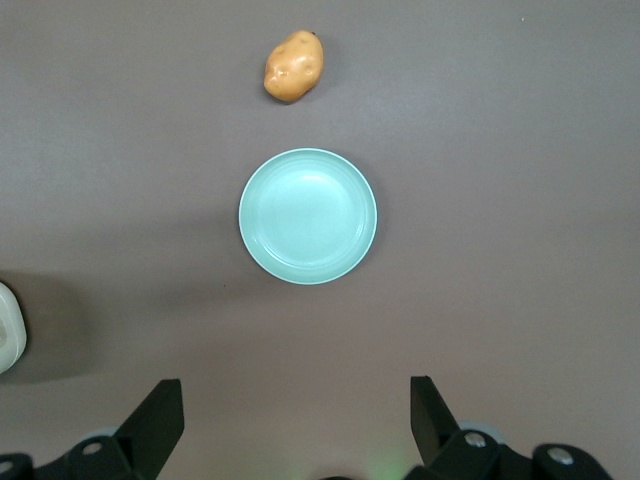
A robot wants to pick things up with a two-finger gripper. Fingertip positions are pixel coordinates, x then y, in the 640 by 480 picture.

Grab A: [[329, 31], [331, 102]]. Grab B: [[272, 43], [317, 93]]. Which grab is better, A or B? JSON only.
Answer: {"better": "B", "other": "slips"}

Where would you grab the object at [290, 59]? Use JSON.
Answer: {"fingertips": [[273, 42], [316, 94]]}

